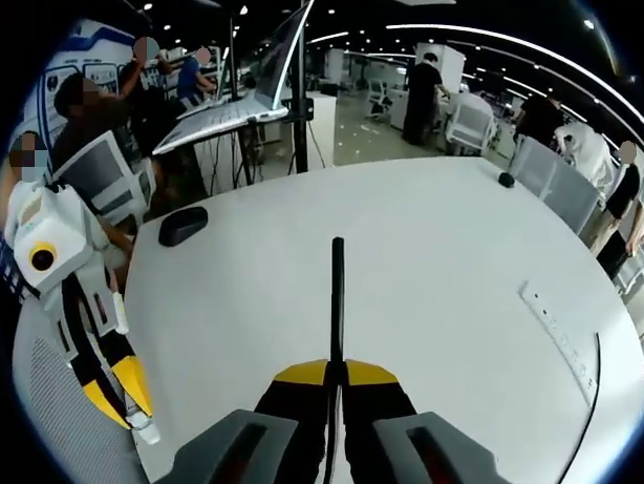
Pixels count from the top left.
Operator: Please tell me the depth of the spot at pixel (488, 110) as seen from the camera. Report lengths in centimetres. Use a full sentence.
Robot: Looking through the camera, the spot at pixel (488, 110) is about 161.7 centimetres away.
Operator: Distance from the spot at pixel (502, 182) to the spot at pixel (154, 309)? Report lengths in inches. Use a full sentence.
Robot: Measured point to point, the spot at pixel (154, 309) and the spot at pixel (502, 182) are 36.8 inches apart.
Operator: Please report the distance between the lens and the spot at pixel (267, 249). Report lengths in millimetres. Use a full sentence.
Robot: The spot at pixel (267, 249) has a depth from the camera of 310 millimetres.
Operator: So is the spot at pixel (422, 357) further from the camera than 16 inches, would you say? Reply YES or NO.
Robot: NO
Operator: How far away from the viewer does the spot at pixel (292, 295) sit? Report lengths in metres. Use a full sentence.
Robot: The camera is separated from the spot at pixel (292, 295) by 0.256 metres.
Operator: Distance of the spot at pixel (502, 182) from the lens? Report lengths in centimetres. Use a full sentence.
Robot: In this image, the depth of the spot at pixel (502, 182) is roughly 54.1 centimetres.
